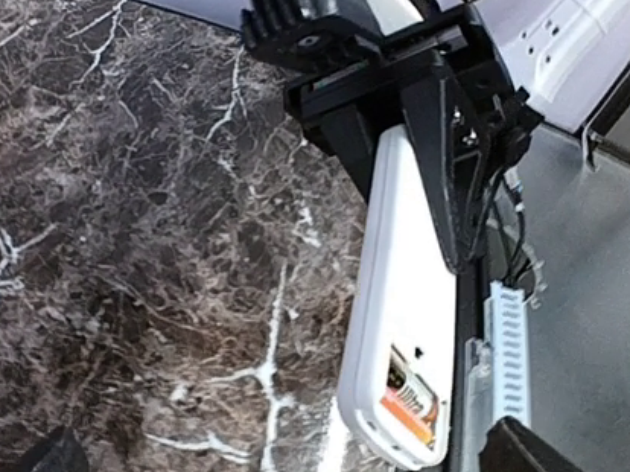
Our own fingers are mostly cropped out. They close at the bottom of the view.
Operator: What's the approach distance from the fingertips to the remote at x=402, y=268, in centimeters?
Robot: About 7.3cm.
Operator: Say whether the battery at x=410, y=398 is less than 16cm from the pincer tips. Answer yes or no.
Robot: Yes.
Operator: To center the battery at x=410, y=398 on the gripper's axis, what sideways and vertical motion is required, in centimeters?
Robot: 3.8cm right / 3.1cm down.
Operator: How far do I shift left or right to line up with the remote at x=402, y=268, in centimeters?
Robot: 3.7cm right.
